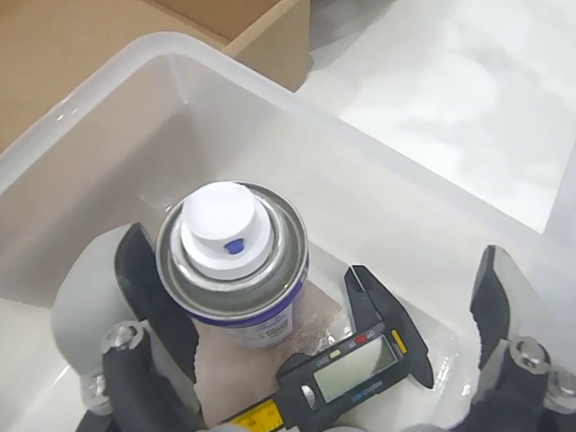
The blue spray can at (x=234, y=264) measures 2 in across.
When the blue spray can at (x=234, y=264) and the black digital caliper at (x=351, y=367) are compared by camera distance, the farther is the black digital caliper.
